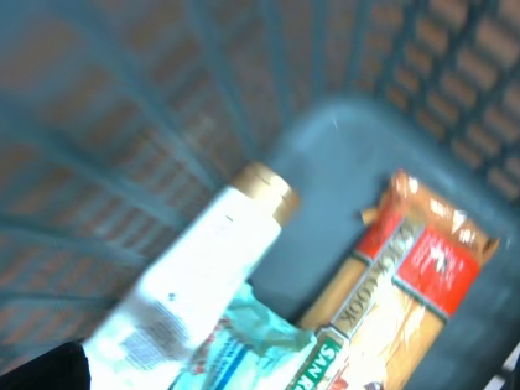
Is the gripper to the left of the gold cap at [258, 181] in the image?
No
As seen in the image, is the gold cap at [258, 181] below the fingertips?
No
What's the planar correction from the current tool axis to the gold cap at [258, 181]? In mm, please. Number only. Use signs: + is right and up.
-26, -31
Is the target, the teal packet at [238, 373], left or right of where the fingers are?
left
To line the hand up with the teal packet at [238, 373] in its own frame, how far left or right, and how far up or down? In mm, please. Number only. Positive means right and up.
-36, -132
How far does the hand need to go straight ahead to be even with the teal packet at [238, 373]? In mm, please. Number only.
123
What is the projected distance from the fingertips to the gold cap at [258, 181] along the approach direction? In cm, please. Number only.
21.1
